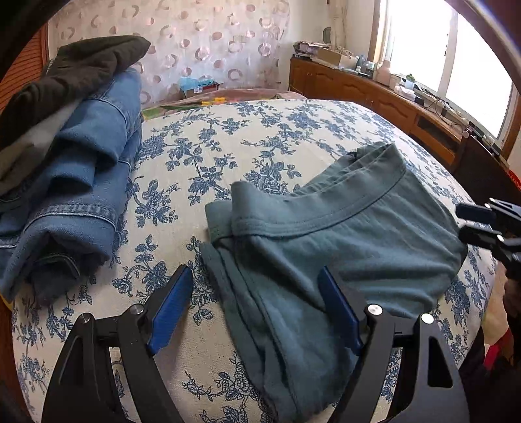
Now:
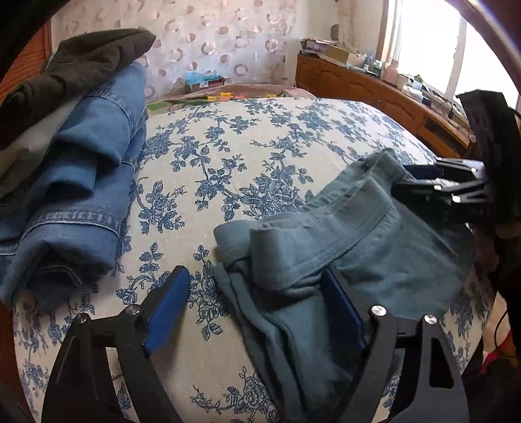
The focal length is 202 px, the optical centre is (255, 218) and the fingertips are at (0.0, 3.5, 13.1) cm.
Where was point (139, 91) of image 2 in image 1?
[135, 95]
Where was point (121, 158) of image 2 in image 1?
[118, 156]
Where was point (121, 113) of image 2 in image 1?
[119, 115]
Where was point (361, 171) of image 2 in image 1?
[349, 163]
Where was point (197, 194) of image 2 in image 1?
[190, 190]
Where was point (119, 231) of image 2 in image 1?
[116, 224]
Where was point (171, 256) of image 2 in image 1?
[165, 247]
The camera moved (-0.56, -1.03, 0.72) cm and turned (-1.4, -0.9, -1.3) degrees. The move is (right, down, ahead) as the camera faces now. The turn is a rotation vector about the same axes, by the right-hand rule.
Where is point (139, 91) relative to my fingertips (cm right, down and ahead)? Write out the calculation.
Match in image 1: (135, 95)
Lens distortion: too large to triangulate
Estimated depth ≈ 15.8 cm
Right of the camera ≈ -12.5 cm
Down from the camera ≈ -13.7 cm
Offset = (right, down, depth) − fingertips = (-12.5, -13.7, 15.8) − (0.0, 3.5, 13.1) = (-12.5, -17.2, 2.7) cm
Between the fingers? no
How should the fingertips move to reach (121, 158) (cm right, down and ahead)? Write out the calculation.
Match in image 1: (118, 156)
Lens distortion: too large to triangulate
Estimated depth ≈ 12.6 cm
Right of the camera ≈ -10.4 cm
Down from the camera ≈ -4.7 cm
Offset = (right, down, depth) − fingertips = (-10.4, -4.7, 12.6) − (0.0, 3.5, 13.1) = (-10.4, -8.2, -0.5) cm
Between the fingers? no
